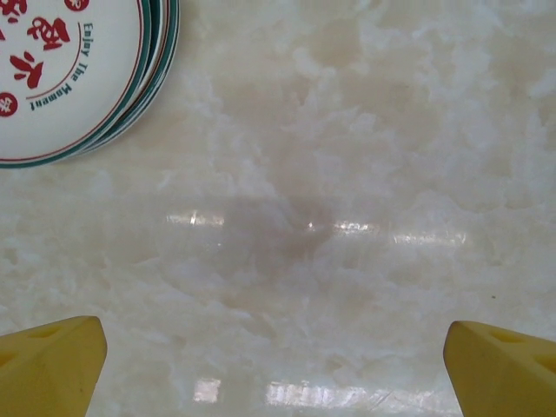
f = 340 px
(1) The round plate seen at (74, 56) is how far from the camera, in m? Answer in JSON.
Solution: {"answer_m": 0.224}
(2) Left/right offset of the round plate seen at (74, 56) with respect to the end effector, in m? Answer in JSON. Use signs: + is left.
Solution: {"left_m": 0.134}
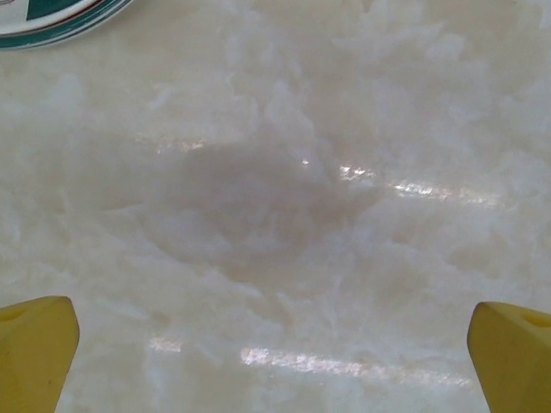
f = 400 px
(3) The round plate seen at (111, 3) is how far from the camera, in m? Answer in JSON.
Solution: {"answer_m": 0.174}
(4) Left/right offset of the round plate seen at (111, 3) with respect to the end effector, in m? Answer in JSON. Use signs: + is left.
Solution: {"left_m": 0.072}
